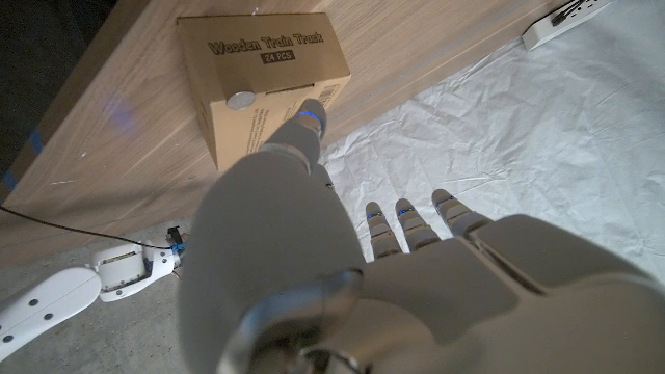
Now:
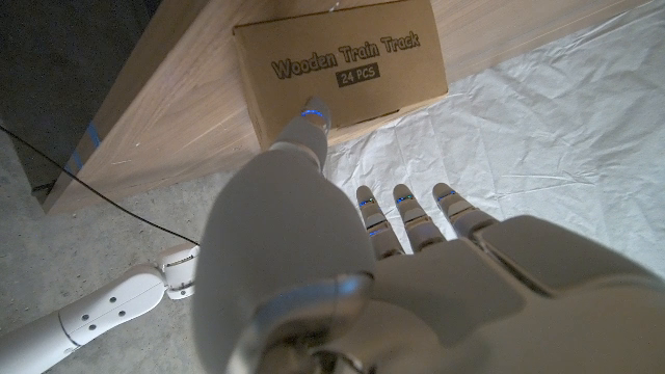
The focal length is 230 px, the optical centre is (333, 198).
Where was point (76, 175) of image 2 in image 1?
[5, 203]
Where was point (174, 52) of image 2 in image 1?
[127, 37]
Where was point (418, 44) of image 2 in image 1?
[321, 40]
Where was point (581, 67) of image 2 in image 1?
[473, 92]
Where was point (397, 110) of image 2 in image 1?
[312, 84]
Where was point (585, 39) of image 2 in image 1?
[470, 73]
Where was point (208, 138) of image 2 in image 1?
[159, 156]
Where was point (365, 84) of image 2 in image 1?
[284, 63]
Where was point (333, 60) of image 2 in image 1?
[257, 45]
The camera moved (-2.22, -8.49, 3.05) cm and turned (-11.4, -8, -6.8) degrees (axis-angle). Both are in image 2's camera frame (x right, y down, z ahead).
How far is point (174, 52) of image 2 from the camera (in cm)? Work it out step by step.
In image 1: (127, 37)
Lens distortion: small, but non-square pixels can throw off triangulation
Estimated depth ≈ 13.9 cm
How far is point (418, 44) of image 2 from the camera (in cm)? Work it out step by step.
In image 1: (321, 40)
Lens distortion: small, but non-square pixels can throw off triangulation
Estimated depth ≈ 16.6 cm
